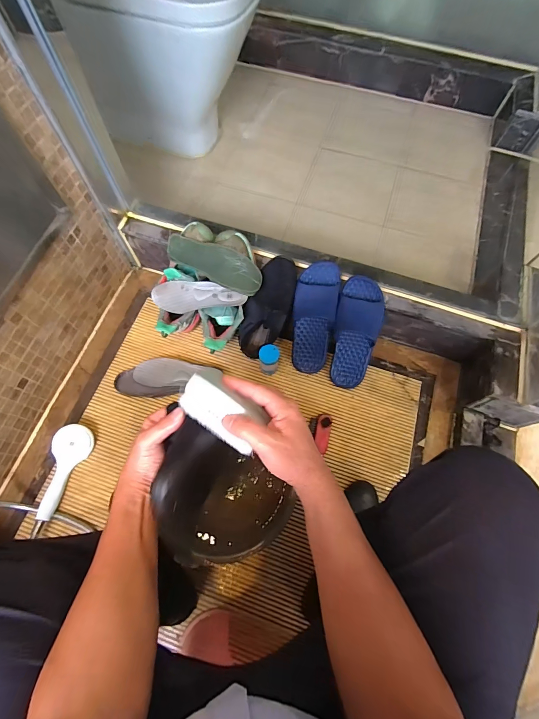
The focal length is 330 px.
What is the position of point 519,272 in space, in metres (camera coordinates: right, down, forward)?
(0.641, -0.224, 0.853)

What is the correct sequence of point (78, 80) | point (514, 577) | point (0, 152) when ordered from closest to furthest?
1. point (514, 577)
2. point (0, 152)
3. point (78, 80)

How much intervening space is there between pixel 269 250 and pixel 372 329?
0.33 m

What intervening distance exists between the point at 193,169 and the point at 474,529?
51.06 inches

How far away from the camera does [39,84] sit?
59.5cm

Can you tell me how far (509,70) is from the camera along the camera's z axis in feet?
4.18

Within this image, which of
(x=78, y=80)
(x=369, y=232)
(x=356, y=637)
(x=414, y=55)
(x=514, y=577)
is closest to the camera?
(x=356, y=637)

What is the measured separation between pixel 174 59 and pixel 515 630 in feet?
4.41

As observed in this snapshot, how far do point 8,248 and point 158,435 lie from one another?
0.51 metres

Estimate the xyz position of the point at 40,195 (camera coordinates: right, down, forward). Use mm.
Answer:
(-457, -327, 662)

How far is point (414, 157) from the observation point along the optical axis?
1.25m

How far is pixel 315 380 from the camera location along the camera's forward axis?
2.849 feet

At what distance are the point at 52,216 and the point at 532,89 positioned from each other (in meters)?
1.63

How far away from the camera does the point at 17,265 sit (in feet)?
2.15

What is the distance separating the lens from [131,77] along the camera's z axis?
908mm

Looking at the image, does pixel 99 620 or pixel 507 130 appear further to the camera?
pixel 507 130

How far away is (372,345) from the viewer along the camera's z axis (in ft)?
2.65

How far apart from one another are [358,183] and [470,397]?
85.0 cm

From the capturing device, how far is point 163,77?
3.103 feet

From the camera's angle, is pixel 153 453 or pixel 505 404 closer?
pixel 153 453

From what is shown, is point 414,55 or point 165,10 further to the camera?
point 414,55

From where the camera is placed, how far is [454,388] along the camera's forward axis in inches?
34.14

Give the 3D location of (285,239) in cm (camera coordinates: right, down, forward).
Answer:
(5.4, -39.7, 109.9)
